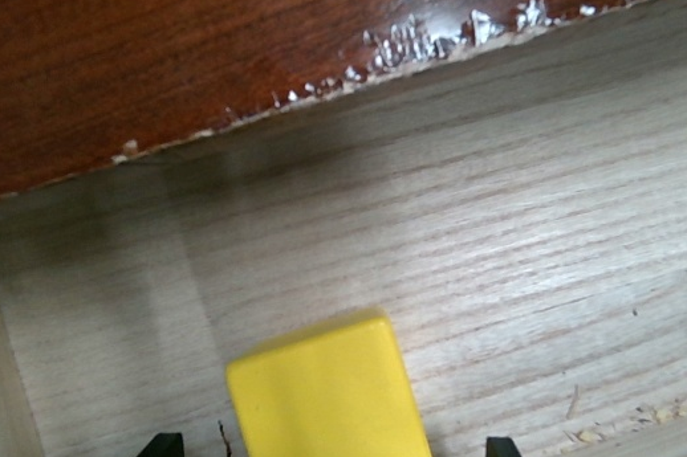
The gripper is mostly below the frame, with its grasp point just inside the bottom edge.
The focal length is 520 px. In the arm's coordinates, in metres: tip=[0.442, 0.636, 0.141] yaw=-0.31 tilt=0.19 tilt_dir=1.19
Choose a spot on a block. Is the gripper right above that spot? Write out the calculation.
Block: at (330, 420)
Where the gripper would land: (339, 449)
Gap right in the image: about -0.001 m
Gap up in the image: about 0.013 m
Image right, in the arm's axes = (cos(yaw), sin(yaw)) = (cos(-0.31), sin(-0.31)) = (0.952, -0.305)
Image up, in the arm's axes = (-sin(yaw), cos(yaw)) = (0.305, 0.952)
Move = gap right * image right + gap up * image up = -0.001 * (0.952, -0.305) + 0.013 * (0.305, 0.952) = (0.003, 0.013) m
Target = tip + move = (0.442, 0.636) + (0.003, 0.013) = (0.445, 0.649) m
Length of the move = sqrt(0.003^2 + 0.013^2) = 0.013 m
Lined up (within 0.02 m)? 0.013 < 0.02, so yes
